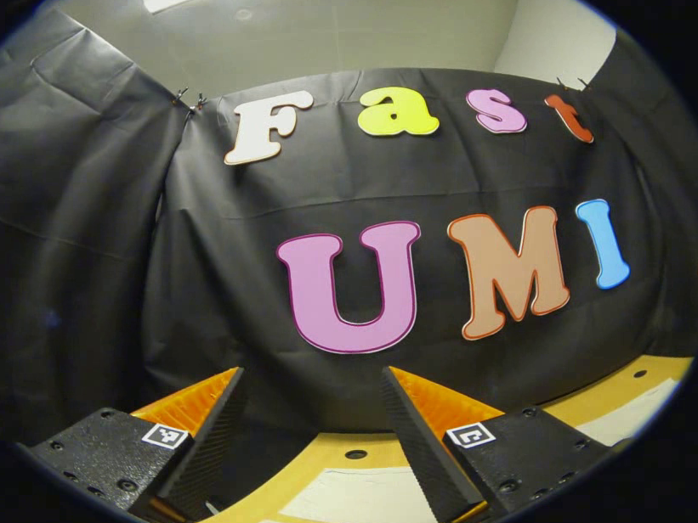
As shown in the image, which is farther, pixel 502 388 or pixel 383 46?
pixel 383 46

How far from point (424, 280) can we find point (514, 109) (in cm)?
82.8

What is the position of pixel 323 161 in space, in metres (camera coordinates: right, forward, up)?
(-0.067, 0.716, 0.319)

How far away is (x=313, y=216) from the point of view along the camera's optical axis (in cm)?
66.4

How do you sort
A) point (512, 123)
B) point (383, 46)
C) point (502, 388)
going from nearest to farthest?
point (502, 388) < point (512, 123) < point (383, 46)

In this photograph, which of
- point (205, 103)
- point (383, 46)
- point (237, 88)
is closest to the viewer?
point (205, 103)

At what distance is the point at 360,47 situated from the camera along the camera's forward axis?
2090 mm

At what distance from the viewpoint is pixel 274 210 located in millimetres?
684

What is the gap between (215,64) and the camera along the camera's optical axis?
211.0 cm

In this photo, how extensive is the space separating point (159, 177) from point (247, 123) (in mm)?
385

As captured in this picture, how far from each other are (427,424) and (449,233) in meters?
0.544

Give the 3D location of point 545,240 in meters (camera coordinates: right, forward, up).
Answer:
(0.511, 0.569, 0.052)

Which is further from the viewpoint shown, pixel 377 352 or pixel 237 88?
pixel 237 88

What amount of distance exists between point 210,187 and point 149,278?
36.6 cm

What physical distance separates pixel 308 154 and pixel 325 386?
2.309ft

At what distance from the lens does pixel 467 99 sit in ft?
2.484

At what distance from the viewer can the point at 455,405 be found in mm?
107

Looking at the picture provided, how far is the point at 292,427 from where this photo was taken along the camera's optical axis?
1.985 ft

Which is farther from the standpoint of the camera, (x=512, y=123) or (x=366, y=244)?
(x=512, y=123)

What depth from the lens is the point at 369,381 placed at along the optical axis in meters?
0.560

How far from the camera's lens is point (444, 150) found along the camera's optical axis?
0.692 metres

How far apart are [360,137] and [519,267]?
59.4 centimetres

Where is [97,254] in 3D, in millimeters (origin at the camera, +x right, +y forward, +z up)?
(-639, 476, 11)
